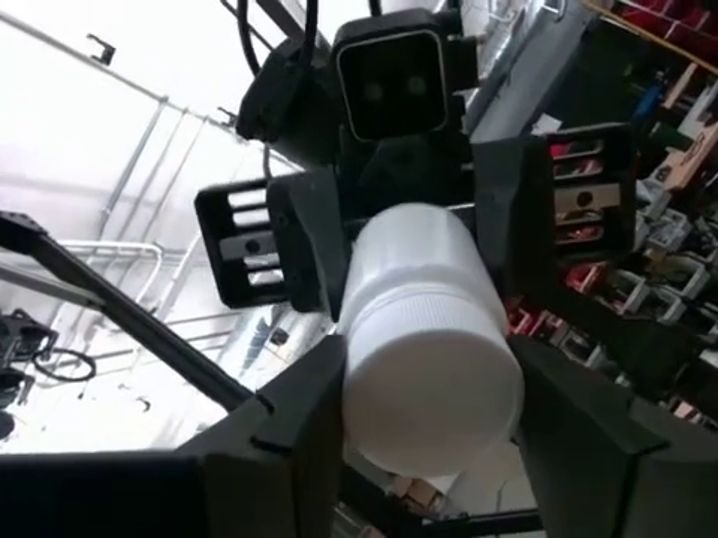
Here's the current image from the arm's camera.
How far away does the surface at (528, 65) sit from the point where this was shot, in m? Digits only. 4.805
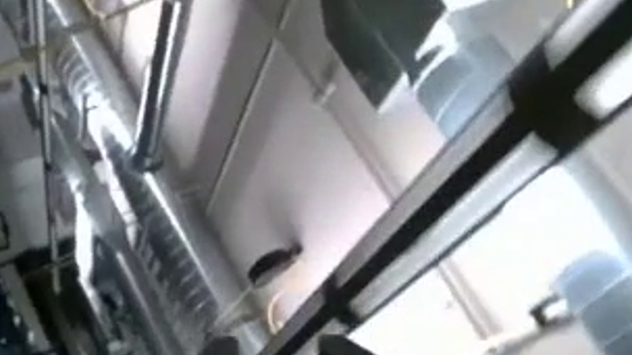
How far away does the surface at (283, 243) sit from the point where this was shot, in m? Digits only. 3.807
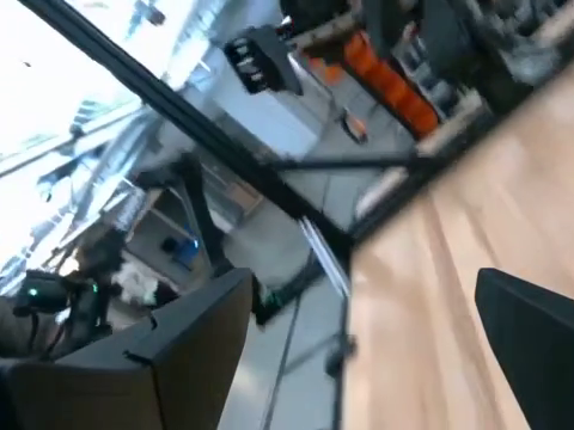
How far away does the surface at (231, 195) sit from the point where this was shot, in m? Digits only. 5.551
